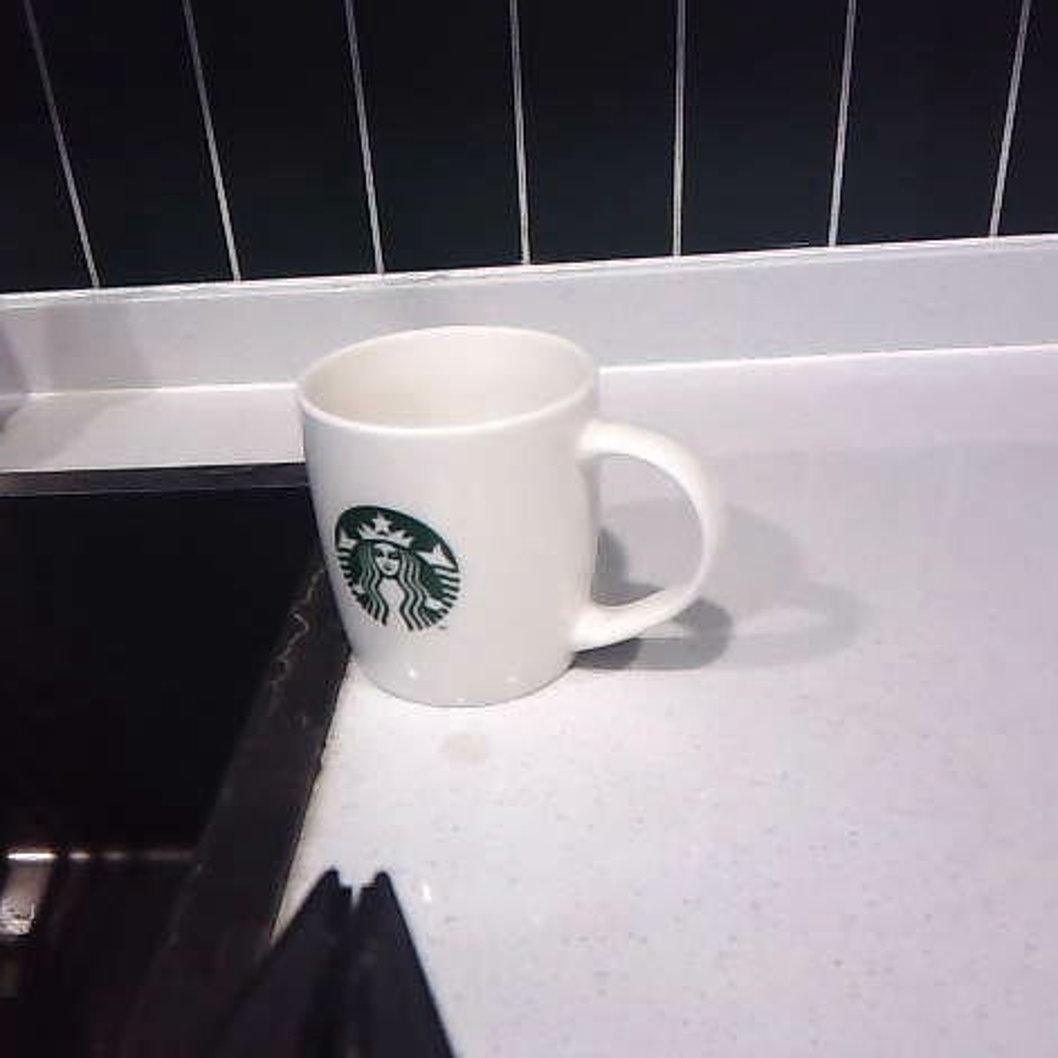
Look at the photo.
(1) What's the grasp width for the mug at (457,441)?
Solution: I'd say 10.7 cm.
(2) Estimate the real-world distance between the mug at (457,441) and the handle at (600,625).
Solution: 7.8 cm
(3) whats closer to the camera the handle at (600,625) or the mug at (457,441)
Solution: The mug, by the look of it.
